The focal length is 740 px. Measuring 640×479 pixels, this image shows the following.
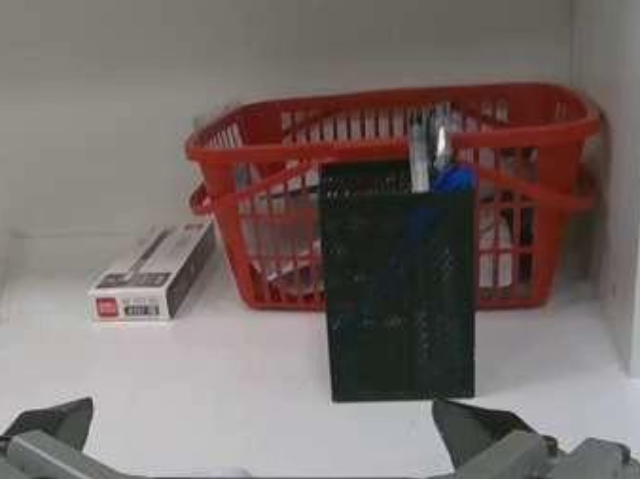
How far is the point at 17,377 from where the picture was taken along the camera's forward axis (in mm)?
430

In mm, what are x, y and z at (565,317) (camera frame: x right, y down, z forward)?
(143, 46, 458)

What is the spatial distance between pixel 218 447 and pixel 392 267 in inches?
4.71

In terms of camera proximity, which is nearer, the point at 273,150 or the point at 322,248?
the point at 322,248

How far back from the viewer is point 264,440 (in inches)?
14.04

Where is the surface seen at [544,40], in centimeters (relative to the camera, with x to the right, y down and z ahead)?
(16.2, -14.6, 56.8)

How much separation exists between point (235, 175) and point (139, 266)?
130mm

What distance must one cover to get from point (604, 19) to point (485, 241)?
5.61 inches

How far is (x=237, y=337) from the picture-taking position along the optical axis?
462 millimetres

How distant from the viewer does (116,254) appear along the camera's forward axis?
63.0 centimetres

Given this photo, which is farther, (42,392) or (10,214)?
(10,214)

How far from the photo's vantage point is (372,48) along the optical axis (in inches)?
23.15

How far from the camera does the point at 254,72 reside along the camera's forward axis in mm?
608

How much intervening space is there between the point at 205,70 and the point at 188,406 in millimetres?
323

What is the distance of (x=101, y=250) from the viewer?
64.0cm

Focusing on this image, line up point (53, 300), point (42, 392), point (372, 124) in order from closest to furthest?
1. point (42, 392)
2. point (53, 300)
3. point (372, 124)

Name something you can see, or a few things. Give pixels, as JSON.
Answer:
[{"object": "black mesh pen holder", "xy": [398, 277]}]

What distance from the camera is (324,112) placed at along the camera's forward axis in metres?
0.600
